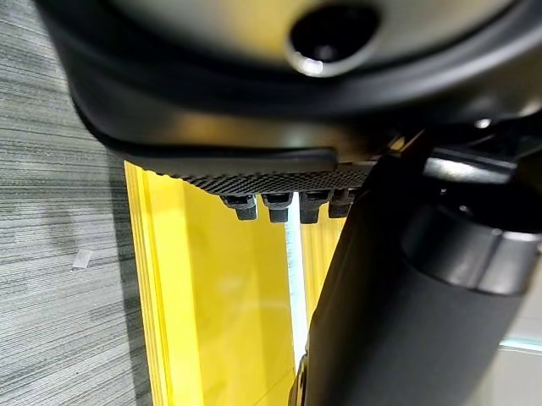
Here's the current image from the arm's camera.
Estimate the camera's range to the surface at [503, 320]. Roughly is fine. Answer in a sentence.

In this image, the depth of the surface at [503, 320] is roughly 5 cm.

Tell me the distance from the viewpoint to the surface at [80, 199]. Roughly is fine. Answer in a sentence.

The range from the camera to the surface at [80, 199] is 58 cm.

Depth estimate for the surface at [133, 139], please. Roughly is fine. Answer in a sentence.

The estimated depth of the surface at [133, 139] from the camera is 6 cm.

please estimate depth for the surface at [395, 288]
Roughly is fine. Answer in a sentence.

In this image, the depth of the surface at [395, 288] is roughly 5 cm.

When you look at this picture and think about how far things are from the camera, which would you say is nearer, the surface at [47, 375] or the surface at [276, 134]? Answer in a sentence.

Out of the surface at [47, 375] and the surface at [276, 134], closest to the camera is the surface at [276, 134].

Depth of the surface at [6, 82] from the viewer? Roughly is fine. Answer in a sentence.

Relative to the camera, the surface at [6, 82] sits at a depth of 47 cm.

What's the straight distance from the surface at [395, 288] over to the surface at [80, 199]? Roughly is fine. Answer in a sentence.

Taking depth into account, the surface at [395, 288] and the surface at [80, 199] are 71 cm apart.

